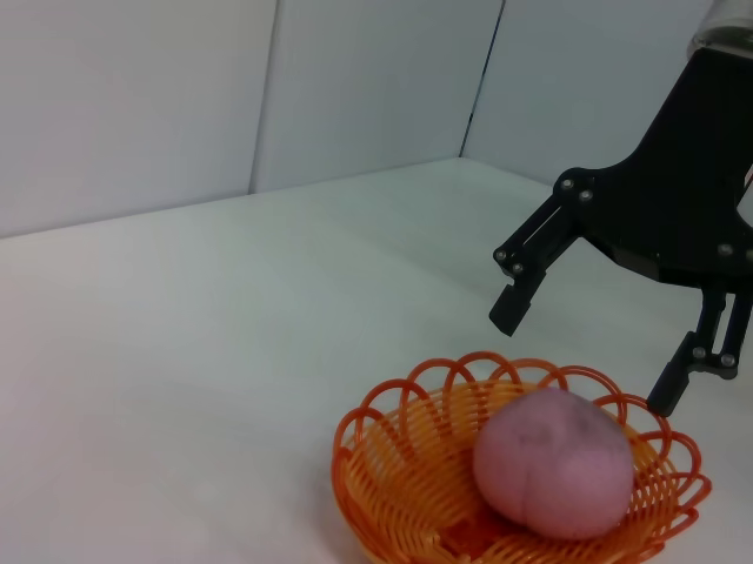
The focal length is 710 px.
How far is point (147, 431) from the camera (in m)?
0.306
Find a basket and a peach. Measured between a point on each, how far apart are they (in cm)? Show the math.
Basket: at (400, 470), depth ~ 29.4 cm
Peach: at (553, 461), depth ~ 26.9 cm
Offset across the image ~ 5.7 cm
Depth offset = 29.4 - 26.9 = 2.5 cm
Distance = sqrt(offset across the image**2 + depth offset**2) = sqrt(5.7**2 + 2.5**2) = 6.2 cm
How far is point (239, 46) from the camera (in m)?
0.519
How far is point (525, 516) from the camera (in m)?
0.276
